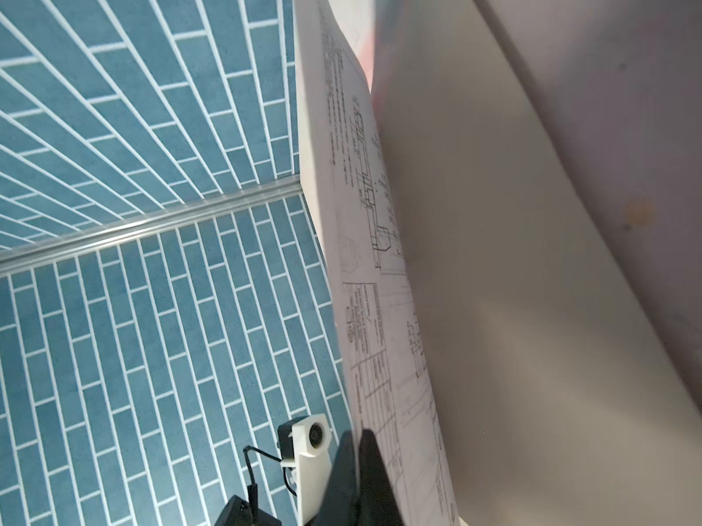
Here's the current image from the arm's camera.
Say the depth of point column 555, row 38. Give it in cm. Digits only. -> 8
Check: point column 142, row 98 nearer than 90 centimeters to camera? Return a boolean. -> True
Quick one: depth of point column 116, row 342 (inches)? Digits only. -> 24
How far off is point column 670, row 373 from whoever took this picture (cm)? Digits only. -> 7
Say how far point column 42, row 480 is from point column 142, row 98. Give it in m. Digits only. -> 0.68
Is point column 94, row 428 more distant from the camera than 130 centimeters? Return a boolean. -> False
